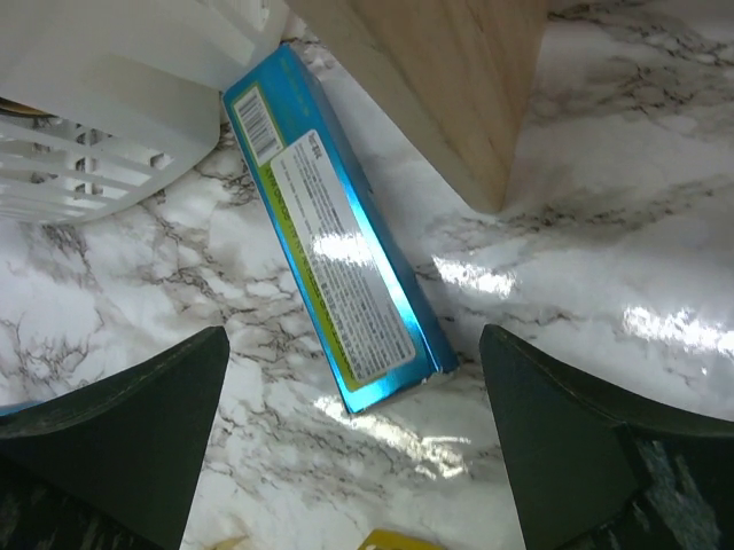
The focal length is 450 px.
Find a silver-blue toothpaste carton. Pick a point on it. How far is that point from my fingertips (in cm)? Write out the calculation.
Where the fingertips would meet: at (351, 337), depth ≈ 14.9 cm
Silver-blue toothpaste carton: at (381, 335), depth ≈ 19.0 cm
Forward = object depth − fingertip depth = 19.0 − 14.9 = 4.1 cm
Right of the fingertips ≈ 1.1 cm
Down from the fingertips ≈ 0.5 cm
Distance = √(forward² + right² + down²) = √(4.1² + 1.1² + 0.5²) = 4.3 cm
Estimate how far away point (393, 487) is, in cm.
22.4
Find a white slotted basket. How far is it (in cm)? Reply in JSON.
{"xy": [129, 75], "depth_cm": 21.3}
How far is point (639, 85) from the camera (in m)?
0.196
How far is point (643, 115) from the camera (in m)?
0.194
